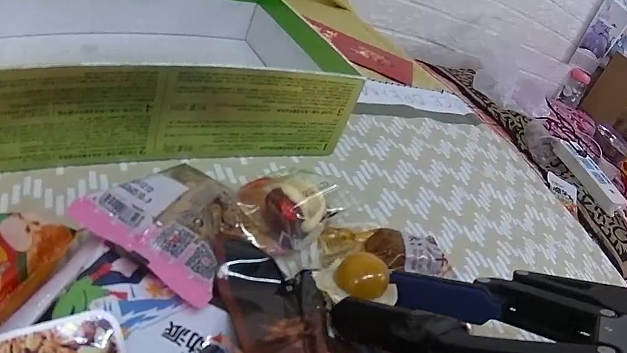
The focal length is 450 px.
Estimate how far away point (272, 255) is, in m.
0.23
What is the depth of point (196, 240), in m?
0.19
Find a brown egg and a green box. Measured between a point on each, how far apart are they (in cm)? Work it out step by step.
Brown egg: pixel (363, 274), depth ≈ 19.9 cm
Green box: pixel (59, 66), depth ≈ 19.4 cm
Offset across the image ≈ 18.7 cm
Depth offset = 19.9 - 19.4 = 0.5 cm
Straight-line distance = √(offset across the image² + depth offset²) = √(18.7² + 0.5²) = 18.7 cm
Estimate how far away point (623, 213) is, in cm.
74.6
